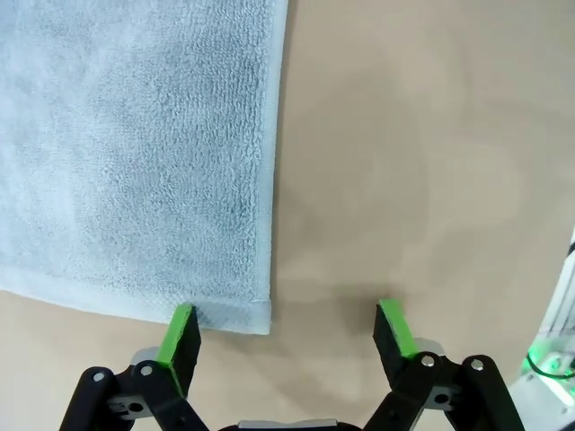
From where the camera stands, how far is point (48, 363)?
164 mm

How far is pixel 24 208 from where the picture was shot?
133 millimetres

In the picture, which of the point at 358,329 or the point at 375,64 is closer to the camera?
the point at 375,64

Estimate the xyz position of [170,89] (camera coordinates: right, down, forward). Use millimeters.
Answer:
(-47, -53, 119)

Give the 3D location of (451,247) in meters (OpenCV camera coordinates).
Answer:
(0.076, 0.012, 0.137)

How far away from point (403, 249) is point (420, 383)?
0.212 feet

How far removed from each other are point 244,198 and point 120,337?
0.10 m

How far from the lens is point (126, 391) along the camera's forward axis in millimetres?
87

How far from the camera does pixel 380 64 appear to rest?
11.6 centimetres

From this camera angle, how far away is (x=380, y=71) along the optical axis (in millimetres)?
117

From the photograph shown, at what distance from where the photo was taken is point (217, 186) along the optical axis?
0.428 feet

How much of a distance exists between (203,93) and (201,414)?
17.5 cm

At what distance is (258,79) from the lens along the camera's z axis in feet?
0.39

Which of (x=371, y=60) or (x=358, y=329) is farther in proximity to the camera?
(x=358, y=329)

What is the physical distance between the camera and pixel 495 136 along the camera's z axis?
12.3 centimetres

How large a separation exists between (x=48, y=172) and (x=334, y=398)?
7.52 inches

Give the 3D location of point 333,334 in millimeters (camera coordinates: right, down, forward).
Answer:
(22, 54, 150)

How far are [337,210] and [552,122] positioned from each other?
122 millimetres

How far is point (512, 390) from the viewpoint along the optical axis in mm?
317

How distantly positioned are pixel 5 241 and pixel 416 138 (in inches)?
8.76

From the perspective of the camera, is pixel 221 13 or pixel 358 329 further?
pixel 358 329
